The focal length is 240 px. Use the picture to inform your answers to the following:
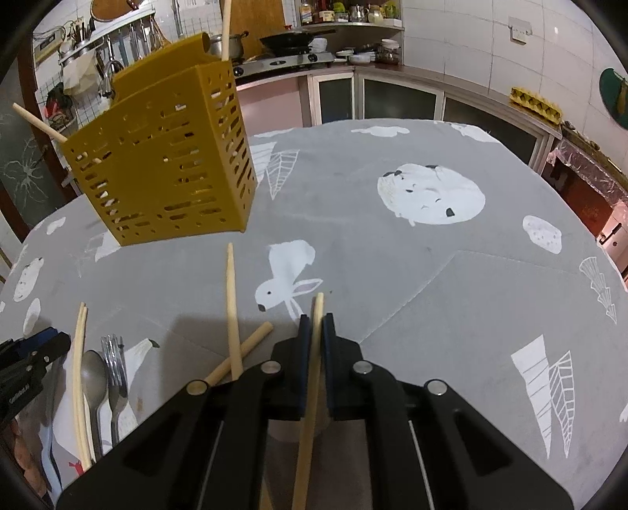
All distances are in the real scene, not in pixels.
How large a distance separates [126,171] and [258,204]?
0.391 feet

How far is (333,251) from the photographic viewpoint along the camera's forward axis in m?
0.16

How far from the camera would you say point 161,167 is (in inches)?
5.45

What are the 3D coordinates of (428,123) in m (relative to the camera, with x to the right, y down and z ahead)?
(0.179, -0.211, 0.310)

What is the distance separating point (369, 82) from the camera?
41.35 inches

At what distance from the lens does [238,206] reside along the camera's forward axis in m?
0.17

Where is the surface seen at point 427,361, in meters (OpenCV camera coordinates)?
(0.059, 0.055, 0.109)

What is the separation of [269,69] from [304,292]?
1.16 metres

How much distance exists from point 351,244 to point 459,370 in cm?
10.7

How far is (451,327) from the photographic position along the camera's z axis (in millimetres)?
119

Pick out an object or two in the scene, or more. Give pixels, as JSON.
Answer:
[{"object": "chopstick", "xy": [310, 392]}]

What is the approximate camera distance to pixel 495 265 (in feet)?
0.47

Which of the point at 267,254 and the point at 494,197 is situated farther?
the point at 494,197

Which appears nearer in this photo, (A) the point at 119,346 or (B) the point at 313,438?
(B) the point at 313,438

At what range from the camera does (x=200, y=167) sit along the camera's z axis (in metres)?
0.14

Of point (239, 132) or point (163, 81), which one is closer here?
point (163, 81)

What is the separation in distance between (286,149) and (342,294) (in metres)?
0.20

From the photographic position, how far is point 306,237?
173 mm
